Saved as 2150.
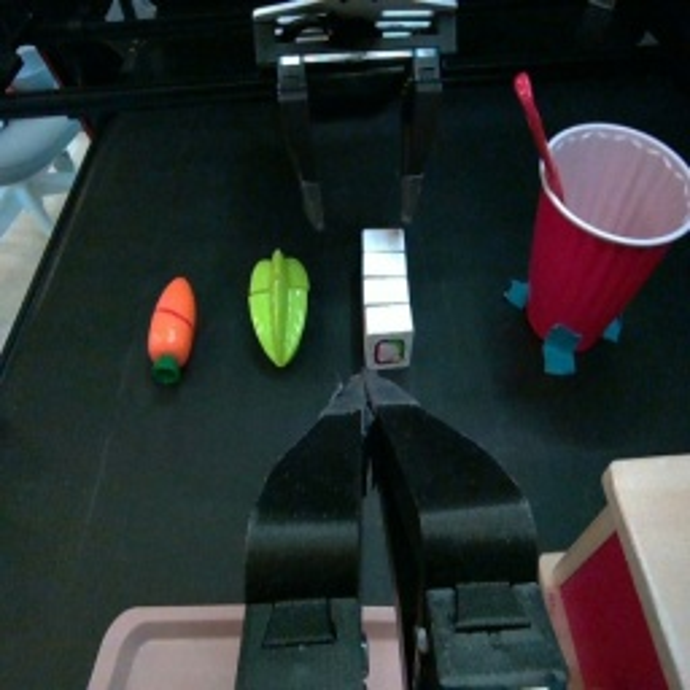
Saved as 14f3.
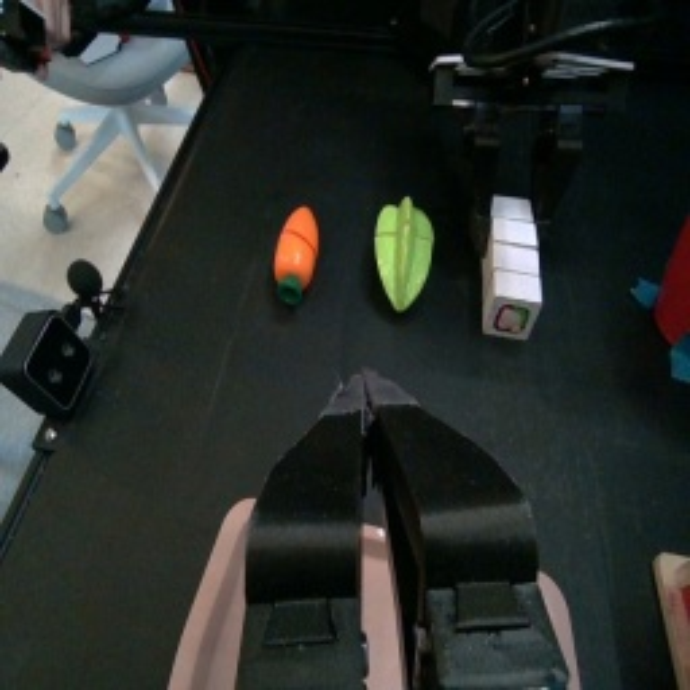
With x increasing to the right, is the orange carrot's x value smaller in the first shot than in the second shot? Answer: yes
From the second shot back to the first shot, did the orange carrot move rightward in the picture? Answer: no
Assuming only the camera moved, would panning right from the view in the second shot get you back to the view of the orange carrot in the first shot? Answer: yes
